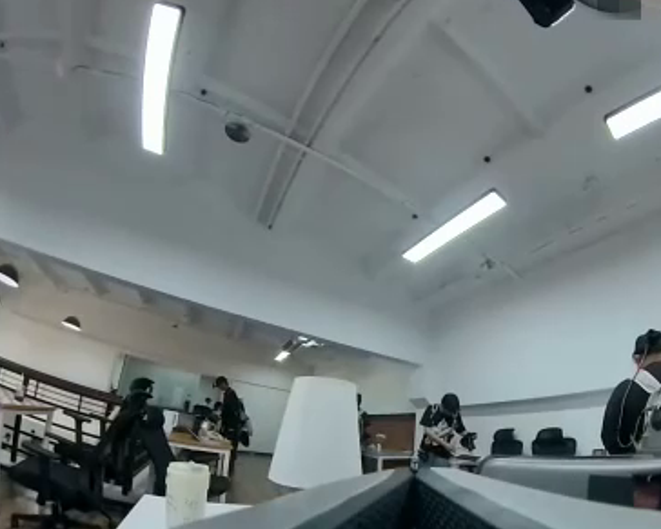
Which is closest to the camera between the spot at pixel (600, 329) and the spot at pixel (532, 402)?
the spot at pixel (600, 329)
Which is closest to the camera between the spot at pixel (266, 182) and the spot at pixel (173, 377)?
the spot at pixel (266, 182)
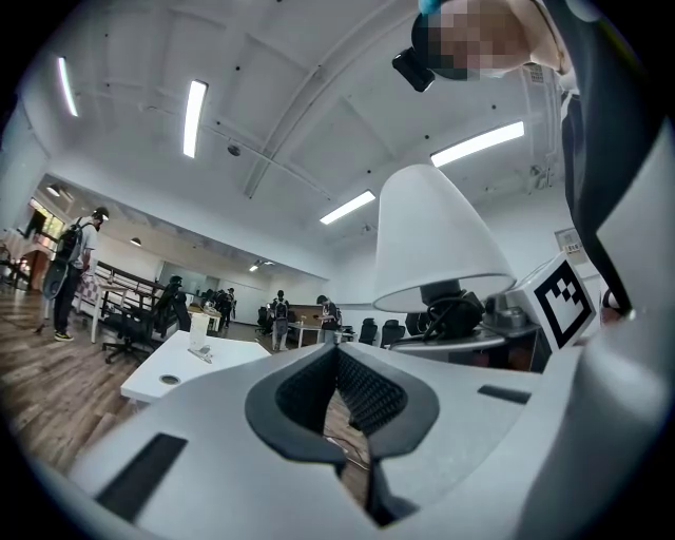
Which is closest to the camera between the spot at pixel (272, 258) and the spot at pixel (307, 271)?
the spot at pixel (272, 258)
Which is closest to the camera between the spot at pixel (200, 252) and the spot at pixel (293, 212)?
the spot at pixel (293, 212)
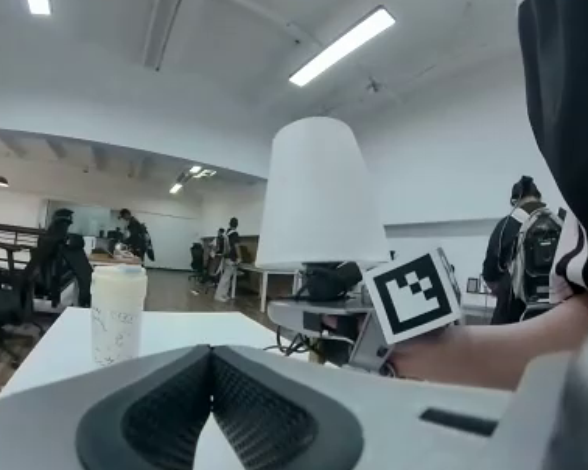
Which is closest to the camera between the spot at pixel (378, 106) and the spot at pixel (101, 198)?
the spot at pixel (378, 106)
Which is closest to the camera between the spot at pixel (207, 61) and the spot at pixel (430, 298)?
the spot at pixel (430, 298)
